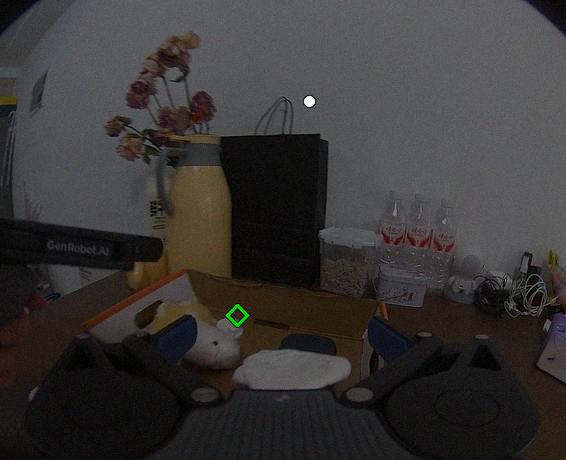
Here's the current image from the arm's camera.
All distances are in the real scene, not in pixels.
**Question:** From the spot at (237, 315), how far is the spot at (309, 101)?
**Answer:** approx. 537 millimeters

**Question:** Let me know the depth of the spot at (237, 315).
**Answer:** approx. 435 millimeters

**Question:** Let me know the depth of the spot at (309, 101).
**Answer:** approx. 587 millimeters

